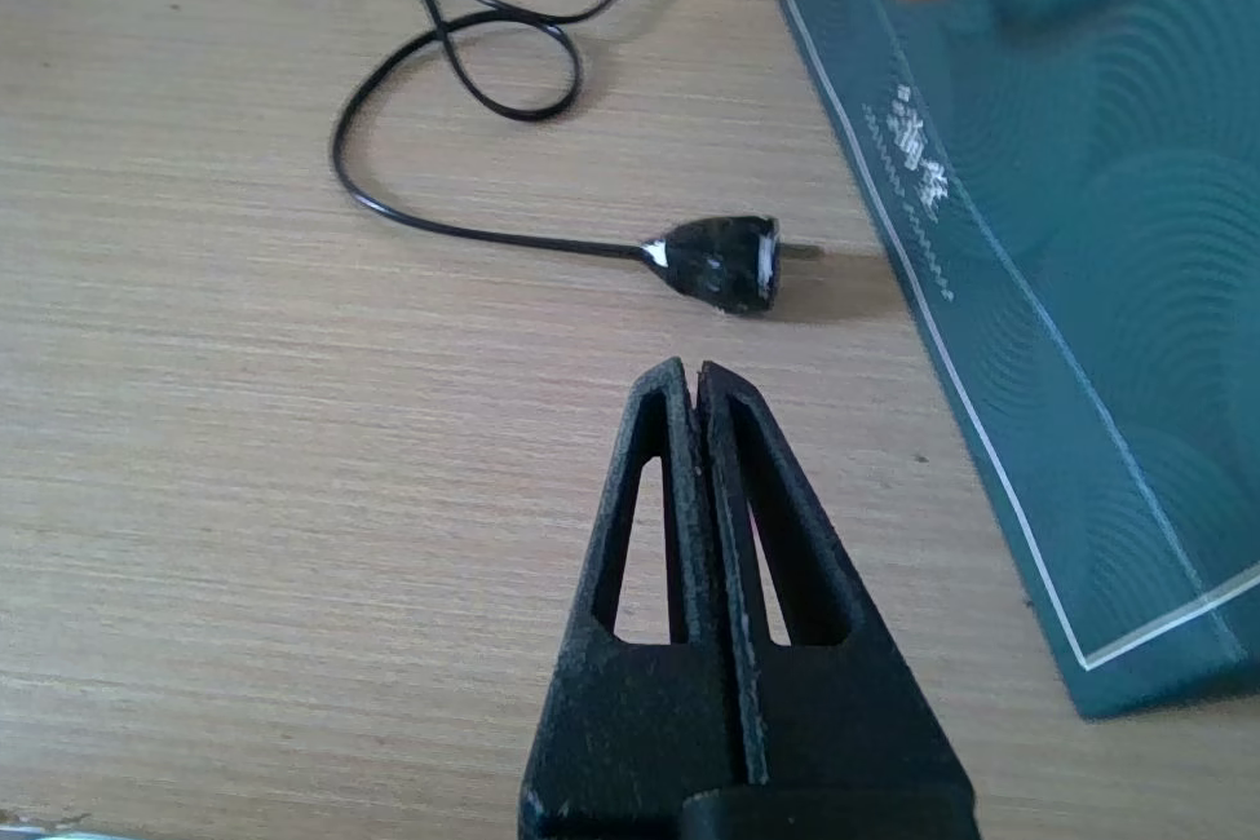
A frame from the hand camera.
<question>What is the depth of the dark teal box at column 1139, row 122 relative to the black plug, as seen from the camera: closer or farther?</question>
<answer>closer</answer>
<question>Given the black plug, is the dark teal box at column 1139, row 122 left or right of it in the image?</question>
<answer>right</answer>
<question>Based on the photo, is the black plug narrow enough to grip with fingers that open to 5 cm? Yes or no?</question>
<answer>yes</answer>
